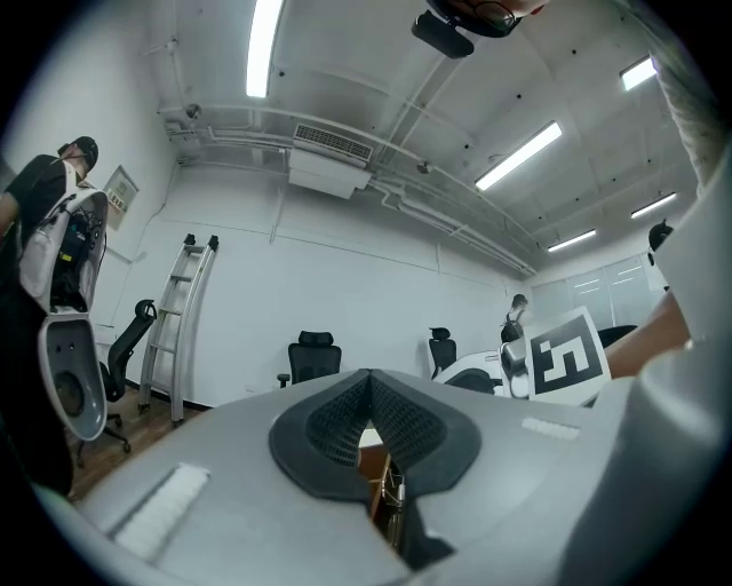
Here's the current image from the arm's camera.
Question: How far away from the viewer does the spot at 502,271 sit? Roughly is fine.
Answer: About 1394 millimetres.

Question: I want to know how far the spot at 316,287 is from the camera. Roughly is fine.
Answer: About 680 millimetres.

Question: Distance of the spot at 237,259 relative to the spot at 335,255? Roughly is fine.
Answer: About 406 millimetres.

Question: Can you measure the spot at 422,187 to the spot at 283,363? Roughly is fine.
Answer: About 1013 millimetres.

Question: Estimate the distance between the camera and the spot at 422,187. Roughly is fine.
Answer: About 778 millimetres.

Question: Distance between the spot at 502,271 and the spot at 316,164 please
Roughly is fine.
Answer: About 1751 millimetres.

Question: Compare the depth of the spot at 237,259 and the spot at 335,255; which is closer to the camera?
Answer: The spot at 237,259.

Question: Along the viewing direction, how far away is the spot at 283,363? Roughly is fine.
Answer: About 563 millimetres.

